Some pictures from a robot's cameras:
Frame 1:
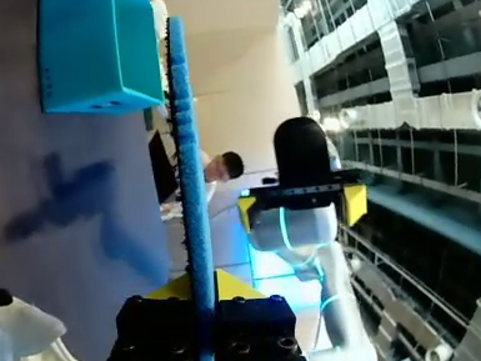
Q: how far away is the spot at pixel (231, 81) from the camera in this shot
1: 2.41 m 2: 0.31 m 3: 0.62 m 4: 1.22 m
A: 1
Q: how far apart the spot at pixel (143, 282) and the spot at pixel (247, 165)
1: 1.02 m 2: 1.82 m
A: 2
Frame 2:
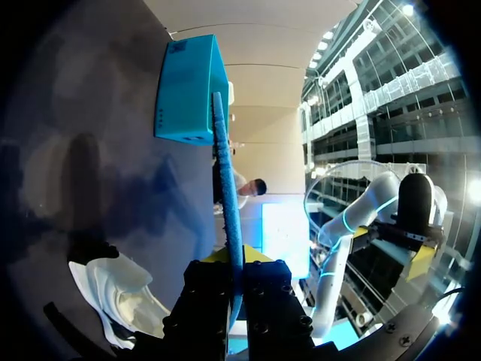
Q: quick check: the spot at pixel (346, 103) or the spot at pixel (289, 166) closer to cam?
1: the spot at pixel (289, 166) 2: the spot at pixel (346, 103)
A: 1
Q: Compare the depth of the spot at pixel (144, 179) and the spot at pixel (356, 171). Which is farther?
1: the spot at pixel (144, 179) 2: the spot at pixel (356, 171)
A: 2
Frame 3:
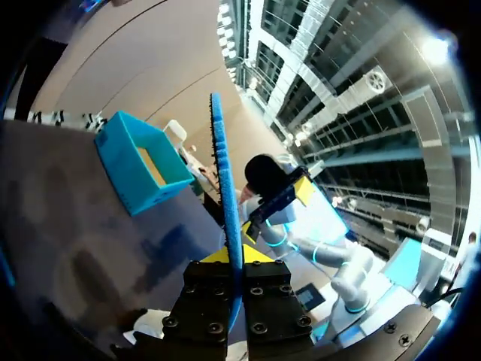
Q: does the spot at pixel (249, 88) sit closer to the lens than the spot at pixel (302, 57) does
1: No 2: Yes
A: 1
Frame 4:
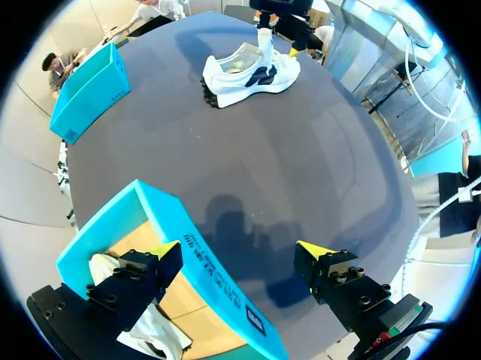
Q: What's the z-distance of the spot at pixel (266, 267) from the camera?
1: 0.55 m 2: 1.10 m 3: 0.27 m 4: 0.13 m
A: 3
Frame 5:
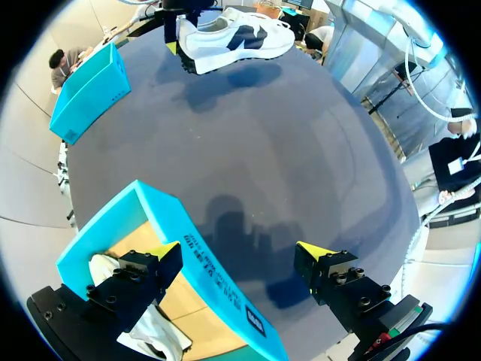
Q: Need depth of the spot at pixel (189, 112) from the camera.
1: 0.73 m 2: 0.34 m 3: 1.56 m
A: 2
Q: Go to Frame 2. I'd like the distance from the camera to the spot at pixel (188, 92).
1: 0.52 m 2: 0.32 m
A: 2
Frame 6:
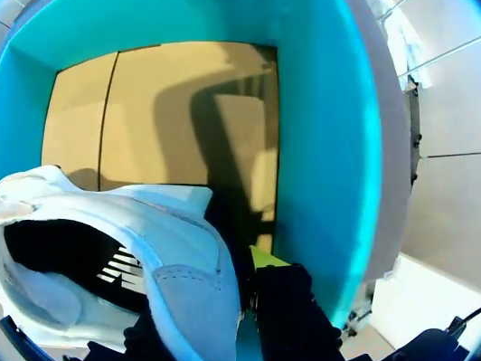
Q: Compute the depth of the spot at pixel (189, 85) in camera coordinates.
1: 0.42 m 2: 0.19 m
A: 2
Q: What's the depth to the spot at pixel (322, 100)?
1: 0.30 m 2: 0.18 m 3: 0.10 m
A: 3
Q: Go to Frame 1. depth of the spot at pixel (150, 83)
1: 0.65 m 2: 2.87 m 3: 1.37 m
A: 1
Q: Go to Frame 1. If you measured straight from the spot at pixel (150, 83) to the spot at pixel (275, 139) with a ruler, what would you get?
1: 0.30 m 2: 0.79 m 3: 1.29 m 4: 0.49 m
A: 4
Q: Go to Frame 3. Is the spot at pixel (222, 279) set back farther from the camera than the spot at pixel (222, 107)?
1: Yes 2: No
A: 2
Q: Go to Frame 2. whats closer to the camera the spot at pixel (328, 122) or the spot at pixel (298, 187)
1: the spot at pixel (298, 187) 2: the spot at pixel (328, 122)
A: 1
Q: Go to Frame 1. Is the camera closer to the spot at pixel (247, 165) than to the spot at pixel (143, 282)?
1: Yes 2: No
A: 2
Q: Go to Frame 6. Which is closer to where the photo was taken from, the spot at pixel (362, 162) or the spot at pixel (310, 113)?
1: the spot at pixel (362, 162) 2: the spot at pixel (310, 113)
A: 1
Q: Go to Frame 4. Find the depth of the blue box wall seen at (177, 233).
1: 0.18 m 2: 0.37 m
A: 1
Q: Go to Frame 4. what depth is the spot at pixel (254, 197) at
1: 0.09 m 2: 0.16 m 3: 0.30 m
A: 3
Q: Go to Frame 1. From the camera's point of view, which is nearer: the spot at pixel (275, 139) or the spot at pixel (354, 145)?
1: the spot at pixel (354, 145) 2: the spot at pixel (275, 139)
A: 2
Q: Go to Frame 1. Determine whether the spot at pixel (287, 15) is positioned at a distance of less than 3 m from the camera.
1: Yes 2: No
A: 2
